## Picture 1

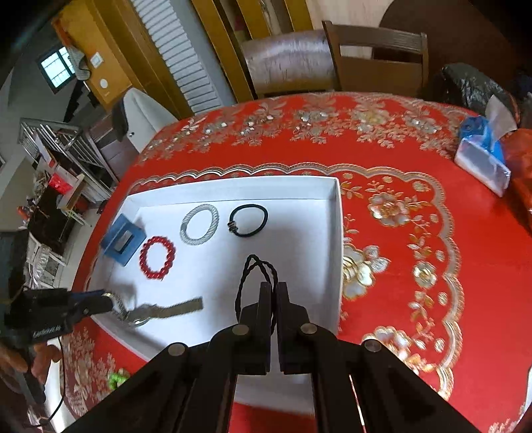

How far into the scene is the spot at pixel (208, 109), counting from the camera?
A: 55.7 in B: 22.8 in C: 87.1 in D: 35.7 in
D: 35.7 in
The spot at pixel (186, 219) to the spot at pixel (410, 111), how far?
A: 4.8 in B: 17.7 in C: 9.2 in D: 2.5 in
B: 17.7 in
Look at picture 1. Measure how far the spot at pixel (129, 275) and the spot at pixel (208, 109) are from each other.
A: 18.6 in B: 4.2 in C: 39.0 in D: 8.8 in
C: 39.0 in
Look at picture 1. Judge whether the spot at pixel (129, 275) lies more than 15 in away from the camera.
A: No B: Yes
A: No
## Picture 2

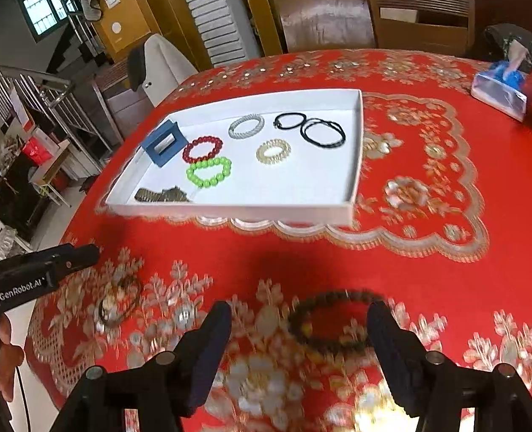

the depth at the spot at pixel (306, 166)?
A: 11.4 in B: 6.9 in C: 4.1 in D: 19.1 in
A: 11.4 in
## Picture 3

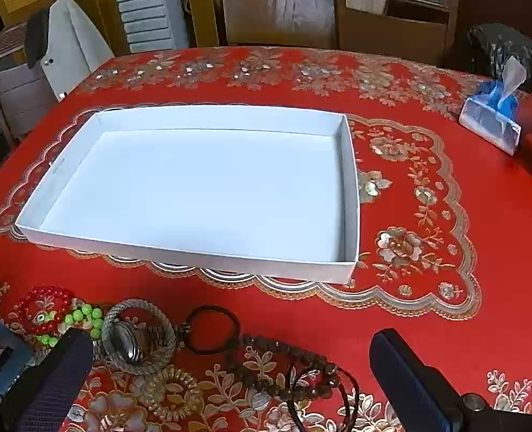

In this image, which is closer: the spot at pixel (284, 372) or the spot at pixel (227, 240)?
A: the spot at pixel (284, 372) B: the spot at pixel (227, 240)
A: the spot at pixel (284, 372)
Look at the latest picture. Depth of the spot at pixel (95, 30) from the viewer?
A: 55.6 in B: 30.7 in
B: 30.7 in
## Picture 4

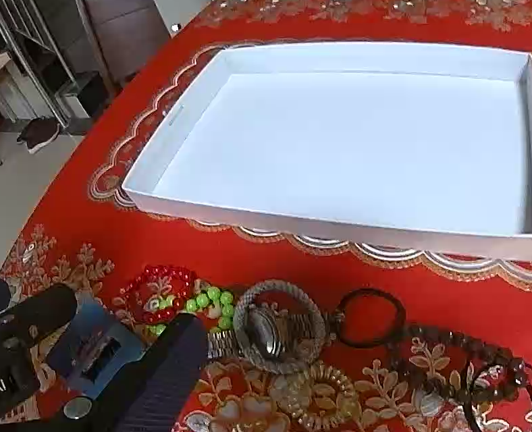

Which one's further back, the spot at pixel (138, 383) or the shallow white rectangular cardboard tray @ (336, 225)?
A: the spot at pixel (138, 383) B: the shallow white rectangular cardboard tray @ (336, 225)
B: the shallow white rectangular cardboard tray @ (336, 225)
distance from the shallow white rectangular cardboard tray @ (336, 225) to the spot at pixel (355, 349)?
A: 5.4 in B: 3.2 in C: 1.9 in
B: 3.2 in
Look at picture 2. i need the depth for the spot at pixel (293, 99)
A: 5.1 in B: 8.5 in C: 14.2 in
C: 14.2 in
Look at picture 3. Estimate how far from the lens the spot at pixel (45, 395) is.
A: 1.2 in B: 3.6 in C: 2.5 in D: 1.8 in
C: 2.5 in
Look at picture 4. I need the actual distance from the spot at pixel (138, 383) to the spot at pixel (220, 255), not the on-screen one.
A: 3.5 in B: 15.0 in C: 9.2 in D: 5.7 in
C: 9.2 in
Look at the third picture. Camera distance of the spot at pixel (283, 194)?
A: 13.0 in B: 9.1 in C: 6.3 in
A: 13.0 in
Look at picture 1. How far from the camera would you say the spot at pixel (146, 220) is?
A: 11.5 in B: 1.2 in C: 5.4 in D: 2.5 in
A: 11.5 in
